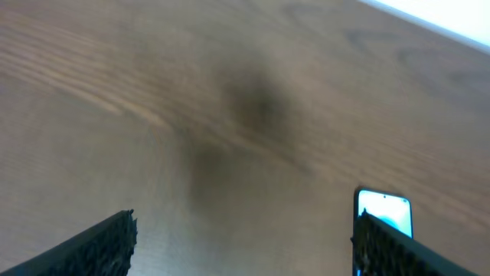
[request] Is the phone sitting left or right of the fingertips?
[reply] Right.
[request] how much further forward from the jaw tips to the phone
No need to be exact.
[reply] Around 17 cm.
